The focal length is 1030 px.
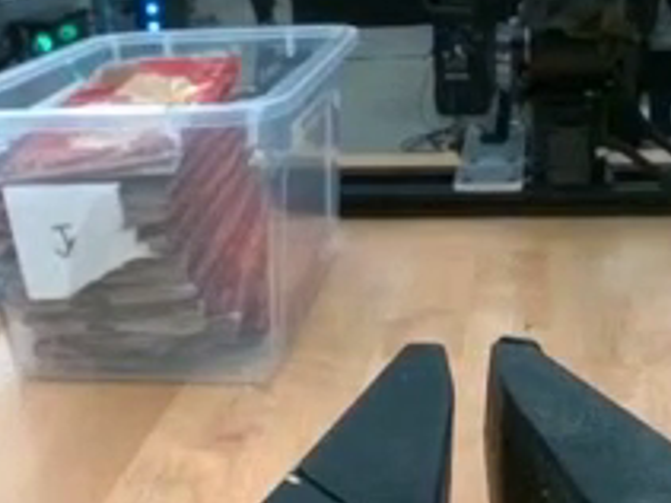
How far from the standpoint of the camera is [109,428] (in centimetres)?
50.0

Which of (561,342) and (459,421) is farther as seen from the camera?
(561,342)

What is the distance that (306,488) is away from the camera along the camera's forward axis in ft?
0.241

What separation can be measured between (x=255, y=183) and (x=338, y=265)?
7.92 inches

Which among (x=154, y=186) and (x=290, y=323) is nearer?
(x=154, y=186)

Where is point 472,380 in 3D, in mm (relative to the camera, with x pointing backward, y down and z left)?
(-517, 64, -69)

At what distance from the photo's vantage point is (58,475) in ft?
1.518

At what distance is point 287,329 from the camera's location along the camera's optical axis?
1.816 ft

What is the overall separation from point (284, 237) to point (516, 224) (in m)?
0.245

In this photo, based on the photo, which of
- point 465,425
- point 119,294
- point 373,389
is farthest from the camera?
point 119,294

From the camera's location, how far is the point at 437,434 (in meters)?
0.083

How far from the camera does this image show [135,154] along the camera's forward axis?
0.482 meters

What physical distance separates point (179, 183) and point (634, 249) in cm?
32.2

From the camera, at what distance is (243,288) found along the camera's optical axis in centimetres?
51.6

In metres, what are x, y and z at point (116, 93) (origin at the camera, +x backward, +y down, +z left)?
(-0.599, -0.091, 0.126)

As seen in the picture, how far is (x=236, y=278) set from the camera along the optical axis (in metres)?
0.514

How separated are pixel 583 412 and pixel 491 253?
0.597 meters

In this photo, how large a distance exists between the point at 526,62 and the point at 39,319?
1.211ft

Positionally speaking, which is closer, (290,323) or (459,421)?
(459,421)

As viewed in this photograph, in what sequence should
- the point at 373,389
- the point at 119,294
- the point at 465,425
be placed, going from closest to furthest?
the point at 373,389 → the point at 465,425 → the point at 119,294

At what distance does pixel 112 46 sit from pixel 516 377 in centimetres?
63.6

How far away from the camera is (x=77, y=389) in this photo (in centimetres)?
53.8

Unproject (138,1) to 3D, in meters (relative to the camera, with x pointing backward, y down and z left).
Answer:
(-5.044, -1.221, 0.961)
